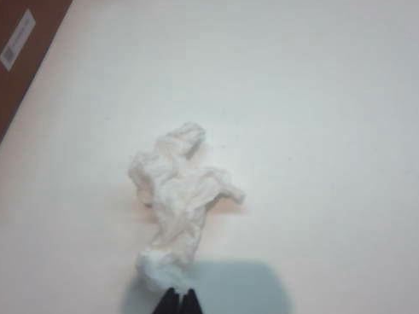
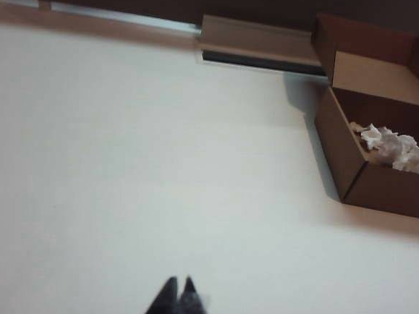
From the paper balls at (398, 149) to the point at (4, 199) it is 18 inches.
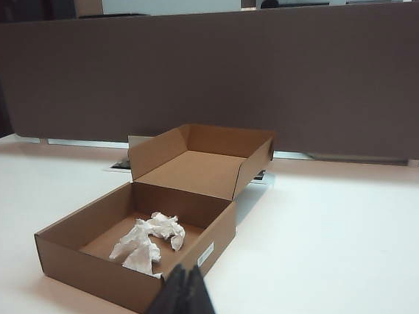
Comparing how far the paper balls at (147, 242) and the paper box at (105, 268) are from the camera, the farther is the paper balls.
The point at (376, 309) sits 15 inches from the camera.
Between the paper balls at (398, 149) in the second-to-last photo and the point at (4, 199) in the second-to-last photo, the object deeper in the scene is the paper balls at (398, 149) in the second-to-last photo.
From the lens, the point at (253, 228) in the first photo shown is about 9 inches away.
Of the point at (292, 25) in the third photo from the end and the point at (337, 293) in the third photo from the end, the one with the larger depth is the point at (292, 25) in the third photo from the end.
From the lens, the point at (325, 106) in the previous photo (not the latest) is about 19 inches away.
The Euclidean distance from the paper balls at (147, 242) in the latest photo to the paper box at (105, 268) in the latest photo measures 3 inches.
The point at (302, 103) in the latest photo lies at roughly 29 inches from the camera.
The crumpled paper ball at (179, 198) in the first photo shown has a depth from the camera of 8 inches.
